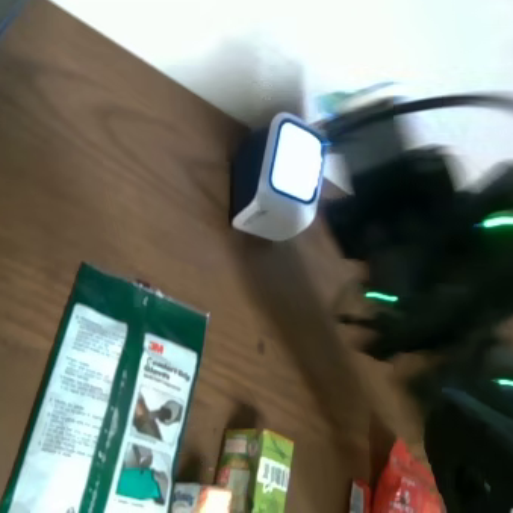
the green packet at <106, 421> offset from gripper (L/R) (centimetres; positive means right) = -7.8
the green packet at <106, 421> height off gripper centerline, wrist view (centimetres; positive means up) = -23.2
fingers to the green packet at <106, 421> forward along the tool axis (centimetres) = 22.0
